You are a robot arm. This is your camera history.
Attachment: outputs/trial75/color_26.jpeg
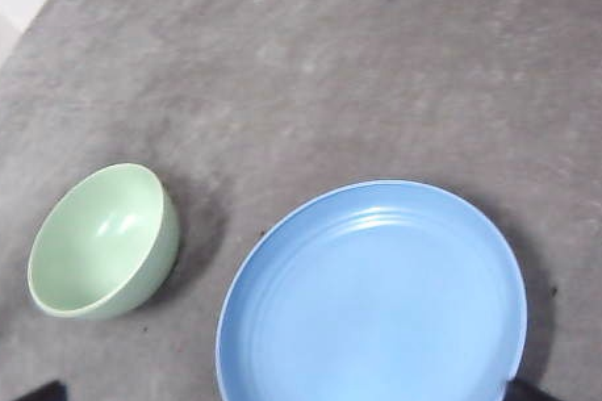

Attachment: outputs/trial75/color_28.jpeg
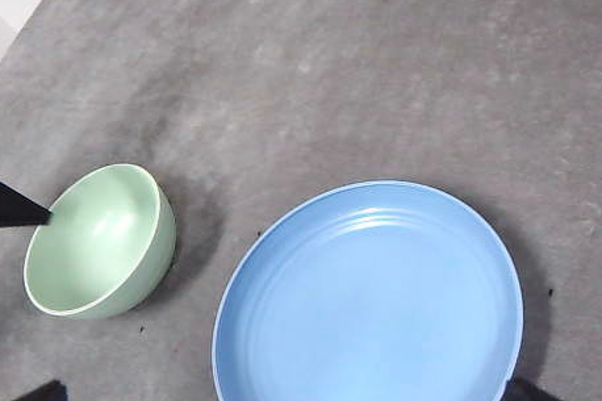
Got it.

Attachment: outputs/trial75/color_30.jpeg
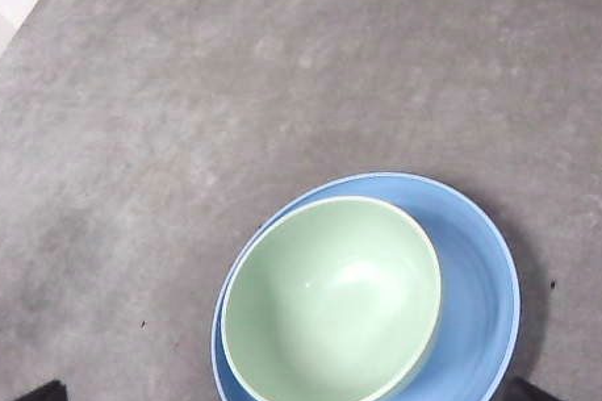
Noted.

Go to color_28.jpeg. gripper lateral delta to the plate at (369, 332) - 53mm right.
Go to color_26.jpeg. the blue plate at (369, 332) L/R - Right.
